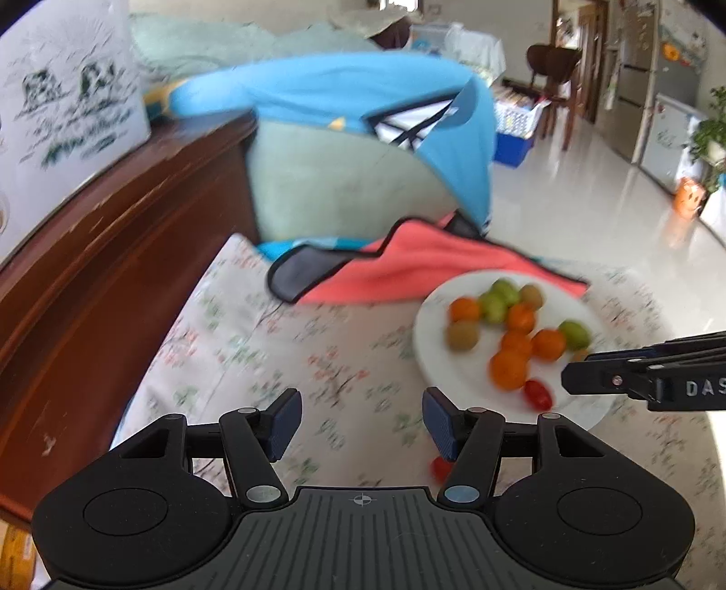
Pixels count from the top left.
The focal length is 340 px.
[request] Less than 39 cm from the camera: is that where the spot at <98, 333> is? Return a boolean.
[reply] True
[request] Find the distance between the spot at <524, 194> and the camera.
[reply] 132.7 cm.
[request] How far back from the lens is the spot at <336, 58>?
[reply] 30.5 cm.
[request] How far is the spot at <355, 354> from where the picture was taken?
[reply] 29.8 cm.
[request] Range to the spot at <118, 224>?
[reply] 18.7 cm.
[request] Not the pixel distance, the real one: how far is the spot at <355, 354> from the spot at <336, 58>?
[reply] 32.7 cm.
